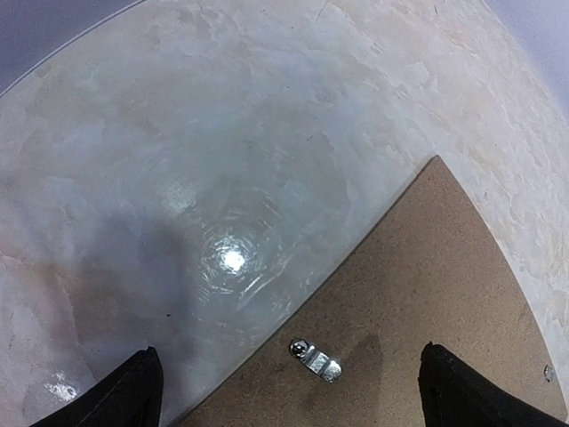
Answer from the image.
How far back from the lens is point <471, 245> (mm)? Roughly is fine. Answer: 149 mm
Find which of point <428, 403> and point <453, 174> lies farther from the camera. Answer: point <453, 174>
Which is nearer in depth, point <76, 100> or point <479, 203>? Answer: point <76, 100>
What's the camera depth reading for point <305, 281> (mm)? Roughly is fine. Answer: 119 mm
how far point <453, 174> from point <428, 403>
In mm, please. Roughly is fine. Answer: 118 mm
